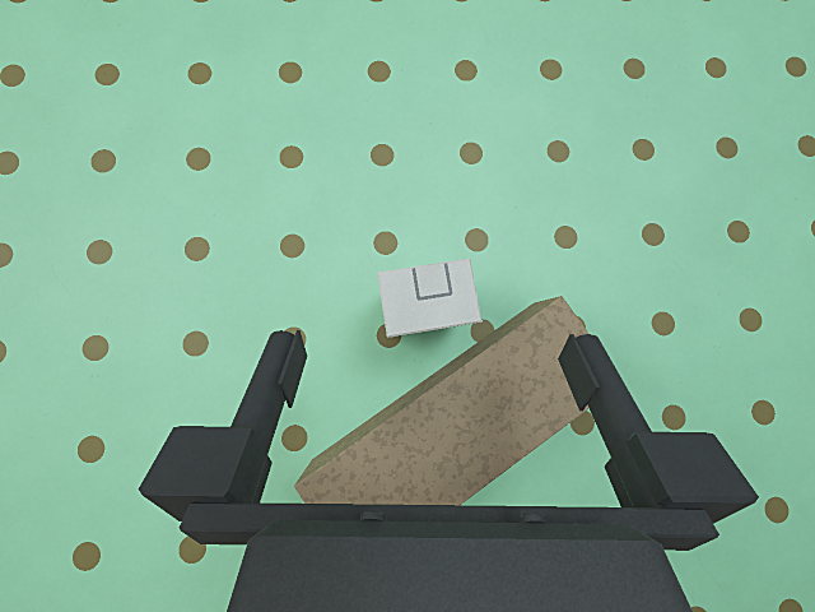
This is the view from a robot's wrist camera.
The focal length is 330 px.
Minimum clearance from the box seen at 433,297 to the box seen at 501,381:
16 mm
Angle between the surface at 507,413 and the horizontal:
0 deg
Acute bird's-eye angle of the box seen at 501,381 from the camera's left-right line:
34 deg
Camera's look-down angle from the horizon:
84 deg
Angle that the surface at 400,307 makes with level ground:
0 deg
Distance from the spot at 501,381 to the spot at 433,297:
63 mm
